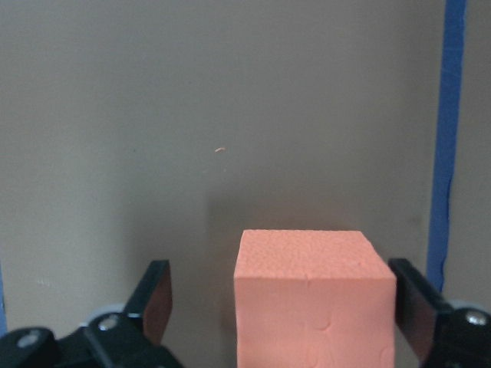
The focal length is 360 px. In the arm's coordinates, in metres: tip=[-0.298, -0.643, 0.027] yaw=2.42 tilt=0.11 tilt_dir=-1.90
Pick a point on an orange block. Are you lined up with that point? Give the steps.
Orange block: at (316, 290)
Spot straight below the gripper: (277, 269)
Error right in the picture ≈ 0.014 m
Error up in the picture ≈ 0.003 m
Picture right, in the arm's axes = (cos(yaw), sin(yaw)) = (cos(2.42), sin(2.42)) = (-0.751, 0.661)
Picture up, in the arm's axes = (-sin(yaw), cos(yaw)) = (-0.661, -0.751)
Move = error right × picture right + error up × picture up = 0.014 × (-0.751, 0.661) + 0.003 × (-0.661, -0.751) = (-0.012, 0.007) m
New position = tip + move = (-0.298, -0.643) + (-0.012, 0.007) = (-0.310, -0.636) m
Length of the move = √((-0.012)² + 0.007²) = 0.014 m
Lined up (within 0.02 m)? 0.014 < 0.02, so yes
